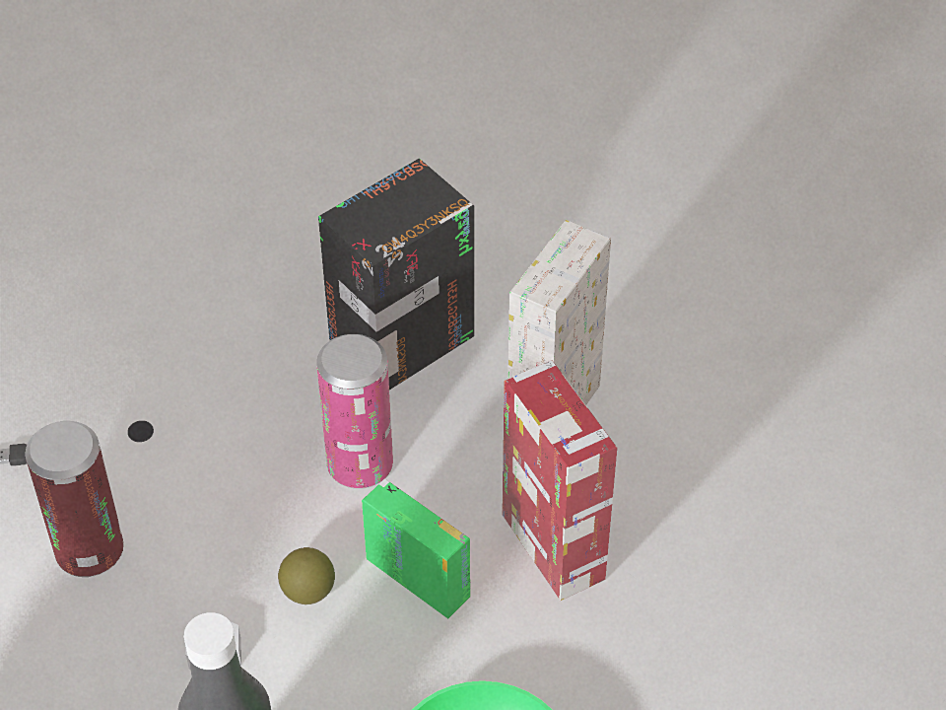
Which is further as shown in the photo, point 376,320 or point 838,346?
point 838,346

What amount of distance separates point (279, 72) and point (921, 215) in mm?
615

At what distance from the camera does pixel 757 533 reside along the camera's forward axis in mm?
1507

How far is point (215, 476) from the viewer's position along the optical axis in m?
1.54

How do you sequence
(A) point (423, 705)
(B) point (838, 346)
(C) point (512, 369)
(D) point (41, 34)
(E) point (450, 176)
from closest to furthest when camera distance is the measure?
(A) point (423, 705)
(C) point (512, 369)
(B) point (838, 346)
(E) point (450, 176)
(D) point (41, 34)

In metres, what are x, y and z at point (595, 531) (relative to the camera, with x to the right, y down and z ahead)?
(0.090, 0.129, 1.419)

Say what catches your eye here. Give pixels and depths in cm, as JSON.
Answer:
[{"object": "can", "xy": [356, 410], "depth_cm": 145.5}, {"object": "box", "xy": [417, 548], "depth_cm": 141.9}]

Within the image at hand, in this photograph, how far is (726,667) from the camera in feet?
4.70

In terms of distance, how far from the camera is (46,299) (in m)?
1.67

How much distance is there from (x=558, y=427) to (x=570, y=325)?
124mm

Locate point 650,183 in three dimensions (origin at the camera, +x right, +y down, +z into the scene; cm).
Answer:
(16.1, -15.5, 175.3)

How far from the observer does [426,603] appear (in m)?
1.47

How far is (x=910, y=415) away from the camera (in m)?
1.58

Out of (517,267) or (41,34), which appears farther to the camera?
(41,34)

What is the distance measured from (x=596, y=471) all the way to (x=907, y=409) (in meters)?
0.35

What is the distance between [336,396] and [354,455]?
70 millimetres

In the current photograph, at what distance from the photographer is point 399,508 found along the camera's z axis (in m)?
1.43

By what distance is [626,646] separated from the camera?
56.80 inches
